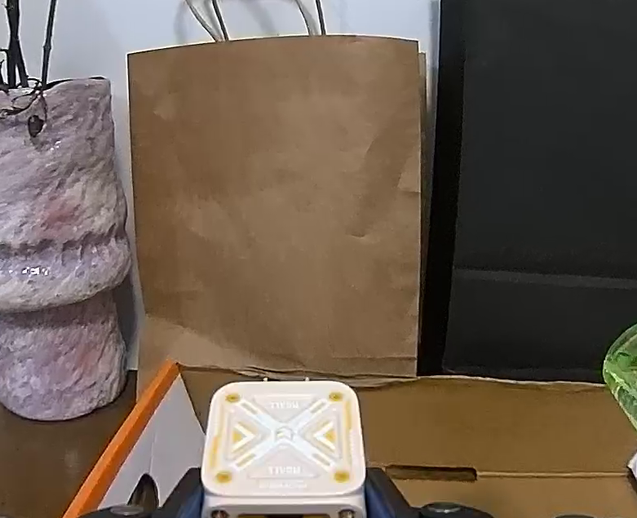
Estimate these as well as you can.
Q: Range to the white-and-yellow cube gadget at [285, 453]?
A: 13.8 centimetres
Q: Range to point [504, 353]?
A: 37.9 centimetres
Q: Range to point [483, 194]?
A: 35.4 centimetres
